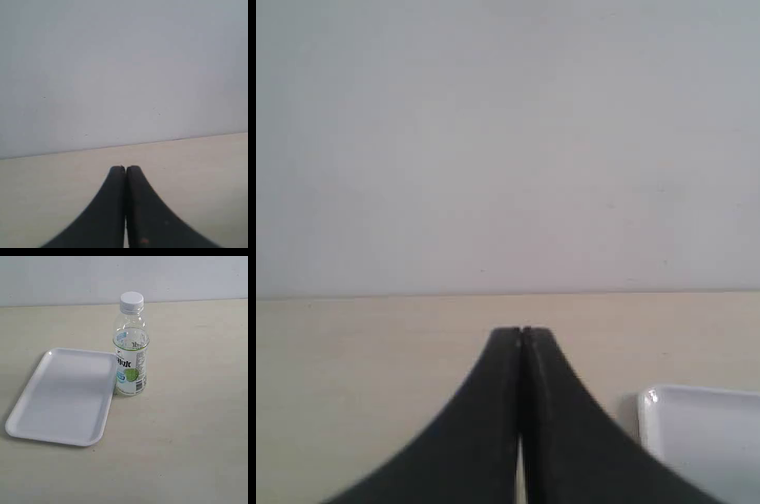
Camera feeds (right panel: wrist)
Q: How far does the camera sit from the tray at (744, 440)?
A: About 442 mm from the camera.
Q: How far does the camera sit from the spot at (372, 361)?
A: About 565 mm from the camera.
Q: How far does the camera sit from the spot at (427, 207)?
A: About 662 mm from the camera.
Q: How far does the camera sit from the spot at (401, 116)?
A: About 610 mm from the camera.
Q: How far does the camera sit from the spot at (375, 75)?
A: About 590 mm from the camera.
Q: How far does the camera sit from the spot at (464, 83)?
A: About 595 mm from the camera.
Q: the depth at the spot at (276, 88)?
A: About 596 mm from the camera.
